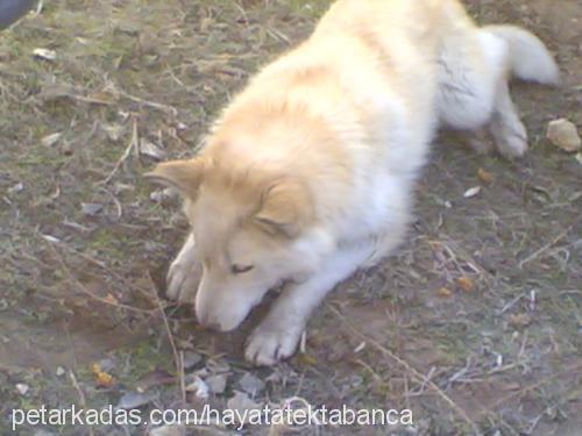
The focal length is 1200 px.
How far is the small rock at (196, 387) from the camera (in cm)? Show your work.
Opposite edges: (189, 383), (208, 397)
True size ≈ 6.5 cm
Size in pixels = sqrt((208 - 189)^2 + (397 - 383)^2) = 24 px
Depth = focal length * true size / size in pixels = 1200 * 6.5 / 24 = 325.0 cm
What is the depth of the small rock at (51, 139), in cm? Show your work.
Opposite edges: (42, 144), (62, 133)
True size ≈ 7.9 cm
Size in pixels = sqrt((62 - 42)^2 + (144 - 133)^2) = 23 px
Depth = focal length * true size / size in pixels = 1200 * 7.9 / 23 = 412.2 cm
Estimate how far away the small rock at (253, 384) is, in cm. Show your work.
Opposite edges: (241, 376), (260, 392)
True size ≈ 6.8 cm
Size in pixels = sqrt((260 - 241)^2 + (392 - 376)^2) = 25 px
Depth = focal length * true size / size in pixels = 1200 * 6.8 / 25 = 326.4 cm
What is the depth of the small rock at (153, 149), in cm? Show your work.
Opposite edges: (139, 143), (164, 158)
True size ≈ 10.0 cm
Size in pixels = sqrt((164 - 139)^2 + (158 - 143)^2) = 29 px
Depth = focal length * true size / size in pixels = 1200 * 10.0 / 29 = 413.8 cm
